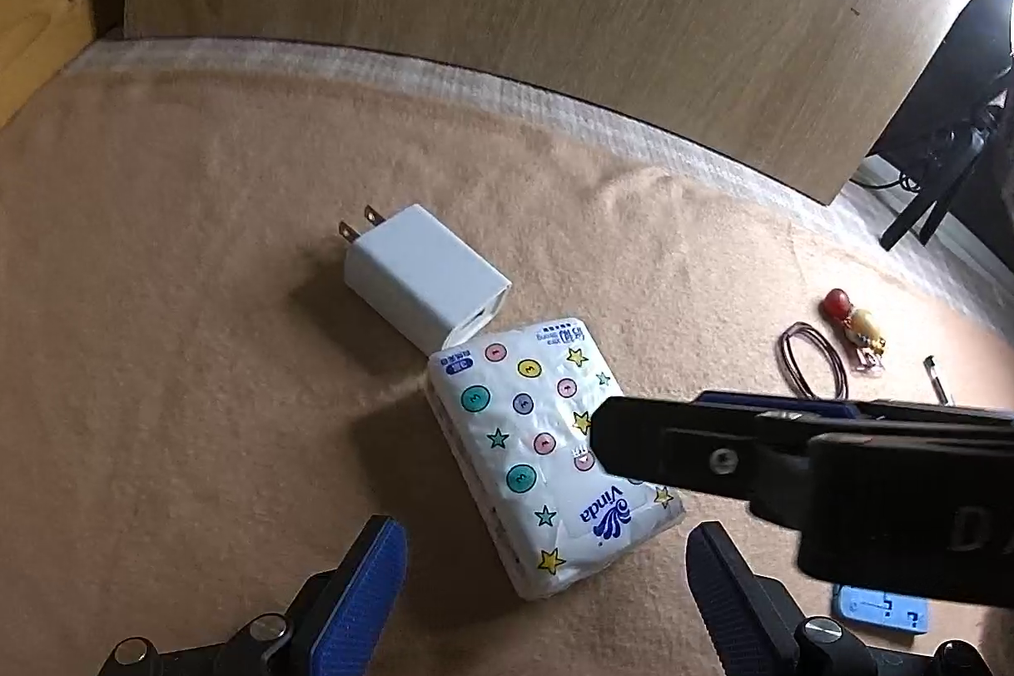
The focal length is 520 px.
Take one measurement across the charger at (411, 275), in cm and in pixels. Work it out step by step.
True span ~ 4.0 cm
Opposite edges: (379, 313), (451, 230)
Span in the image = sqrt((451 - 379)**2 + (313 - 230)**2) = 110 px
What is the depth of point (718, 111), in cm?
32.4
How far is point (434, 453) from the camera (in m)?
0.168
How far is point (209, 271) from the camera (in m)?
0.166
